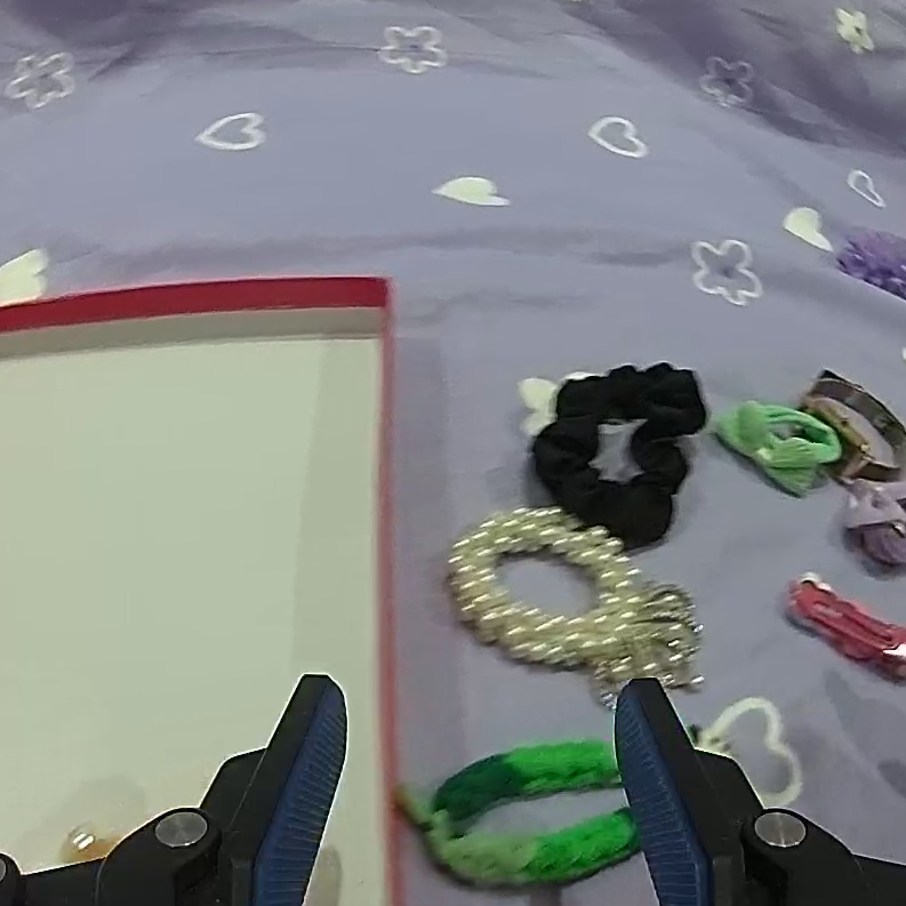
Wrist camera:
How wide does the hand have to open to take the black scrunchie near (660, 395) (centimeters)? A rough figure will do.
5 cm
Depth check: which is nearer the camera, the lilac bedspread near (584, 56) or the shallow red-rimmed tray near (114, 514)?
the shallow red-rimmed tray
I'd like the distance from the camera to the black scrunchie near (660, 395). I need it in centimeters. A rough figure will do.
25 cm
